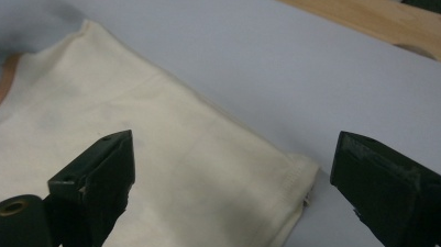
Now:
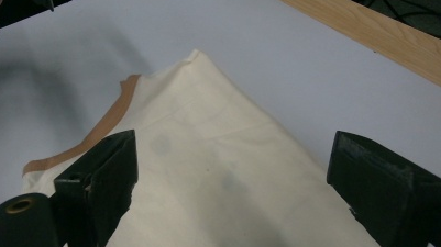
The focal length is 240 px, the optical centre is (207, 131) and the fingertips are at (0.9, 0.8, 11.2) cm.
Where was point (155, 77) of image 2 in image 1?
[43, 54]
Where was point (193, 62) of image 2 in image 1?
[86, 34]
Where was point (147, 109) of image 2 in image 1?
[36, 86]
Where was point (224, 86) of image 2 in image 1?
[118, 50]
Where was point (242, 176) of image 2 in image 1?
[135, 132]
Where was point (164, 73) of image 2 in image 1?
[52, 47]
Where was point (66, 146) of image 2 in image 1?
out of view
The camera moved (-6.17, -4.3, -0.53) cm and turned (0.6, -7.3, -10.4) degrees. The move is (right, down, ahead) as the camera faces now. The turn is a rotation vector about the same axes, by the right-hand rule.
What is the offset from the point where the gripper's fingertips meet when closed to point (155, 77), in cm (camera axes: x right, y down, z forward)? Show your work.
Same point in image 1: (43, 54)
Lens distortion: small
With the camera's turn undone = (43, 54) rotated by (-0.6, 7.3, 10.4) degrees = (99, 38)
Shift in x = 99 - 155 = -56 px
Pixels from centre = 99 - 207 = -108 px
Depth = (focal length · move right - pixels from centre · move ahead) / shift = (240 · (-6.17) - (-108) · (-0.53)) / (-56) = (-1480.8 - 57.24) / (-56) = -1538.04 / (-56) = 27.5 cm
Right of the camera = (x - centre x) · depth / focal length = (155 - 207) · 27.5 / 240 = -6.0 cm
Down from the camera = (y - centre y) · depth / focal length = (77 - 131) · 27.5 / 240 = -6.2 cm
Offset = (right, down, depth) - fingertips = (-6.0, -6.2, 27.5) - (0.9, 0.8, 11.2) = (-6.9, -7.0, 16.3) cm
Between the fingers? no
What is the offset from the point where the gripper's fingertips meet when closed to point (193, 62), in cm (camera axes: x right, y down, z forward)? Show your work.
Same point in image 1: (86, 34)
Lens distortion: small
With the camera's turn undone = (86, 34) rotated by (-0.6, 7.3, 10.4) degrees = (140, 25)
Shift in x = 140 - 193 = -53 px
Pixels from centre = 140 - 207 = -67 px
Depth = (focal length · move right - pixels from centre · move ahead) / shift = (240 · (-6.17) - (-67) · (-0.53)) / (-53) = (-1480.8 - 35.51) / (-53) = -1516.31 / (-53) = 28.6 cm
Right of the camera = (x - centre x) · depth / focal length = (193 - 207) · 28.6 / 240 = -1.7 cm
Down from the camera = (y - centre y) · depth / focal length = (62 - 131) · 28.6 / 240 = -8.2 cm
Offset = (right, down, depth) - fingertips = (-1.7, -8.2, 28.6) - (0.9, 0.8, 11.2) = (-2.6, -9.0, 17.4) cm
Between the fingers? no
